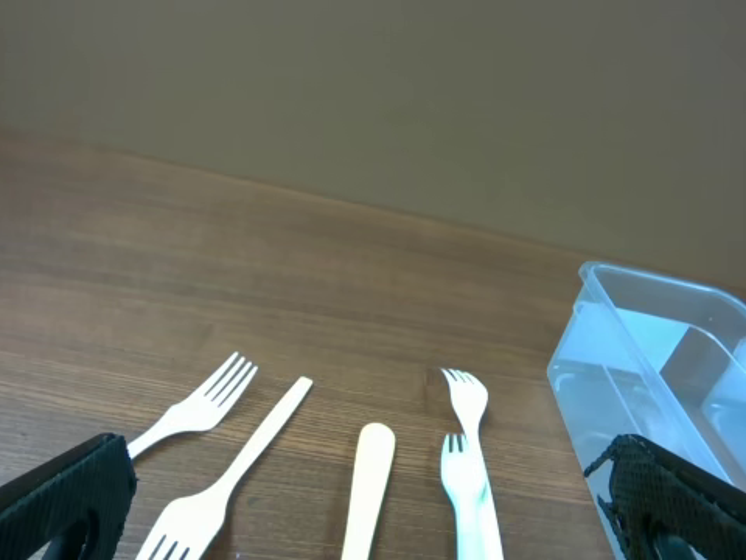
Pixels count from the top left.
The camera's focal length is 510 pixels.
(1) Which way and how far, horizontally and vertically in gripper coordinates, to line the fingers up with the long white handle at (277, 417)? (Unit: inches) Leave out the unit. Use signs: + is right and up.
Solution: [-2.3, -5.6]
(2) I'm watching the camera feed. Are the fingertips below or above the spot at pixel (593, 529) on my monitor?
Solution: Above.
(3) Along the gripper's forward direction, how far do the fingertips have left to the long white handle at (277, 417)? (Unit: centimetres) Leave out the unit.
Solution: 17.3
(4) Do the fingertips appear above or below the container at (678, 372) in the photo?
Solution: Below.
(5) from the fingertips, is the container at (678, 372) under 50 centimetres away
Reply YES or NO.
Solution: YES.
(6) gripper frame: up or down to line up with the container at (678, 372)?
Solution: down
